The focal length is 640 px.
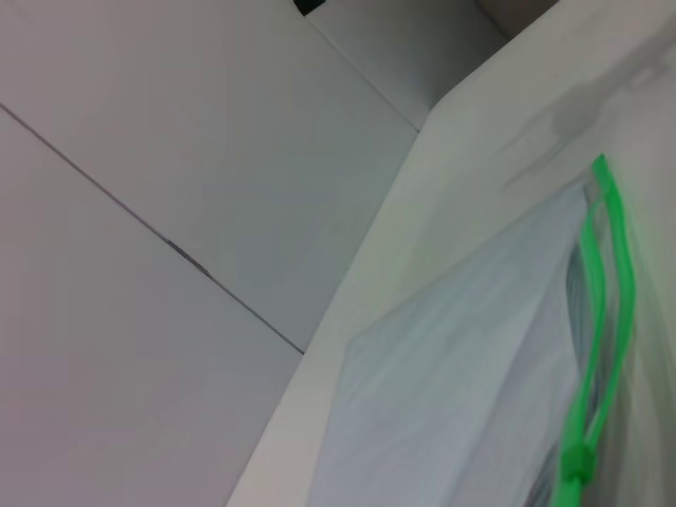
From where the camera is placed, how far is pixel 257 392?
1.814ft

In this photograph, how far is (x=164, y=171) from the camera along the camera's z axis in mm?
575

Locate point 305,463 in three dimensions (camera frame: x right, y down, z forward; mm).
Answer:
(-17, 140, 436)

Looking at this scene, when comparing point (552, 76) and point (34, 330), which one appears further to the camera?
point (552, 76)

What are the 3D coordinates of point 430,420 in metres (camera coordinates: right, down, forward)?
(0.054, 0.089, 0.348)

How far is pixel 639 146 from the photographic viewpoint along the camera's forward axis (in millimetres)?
377

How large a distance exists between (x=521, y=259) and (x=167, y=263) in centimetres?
29.5

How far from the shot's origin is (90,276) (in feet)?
1.635

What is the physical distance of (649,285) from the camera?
0.936 ft

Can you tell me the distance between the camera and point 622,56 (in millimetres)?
490

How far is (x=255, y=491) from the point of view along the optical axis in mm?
471

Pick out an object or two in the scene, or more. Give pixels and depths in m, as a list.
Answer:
- bag (454, 370): 0.364 m
- slider (576, 463): 0.240 m

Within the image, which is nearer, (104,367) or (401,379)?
(401,379)

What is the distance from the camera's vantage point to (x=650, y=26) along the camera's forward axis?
1.607 ft

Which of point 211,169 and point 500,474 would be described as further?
point 211,169

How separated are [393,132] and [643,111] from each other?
0.435m

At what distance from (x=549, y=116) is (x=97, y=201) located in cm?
37.2

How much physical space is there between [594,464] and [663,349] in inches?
2.11
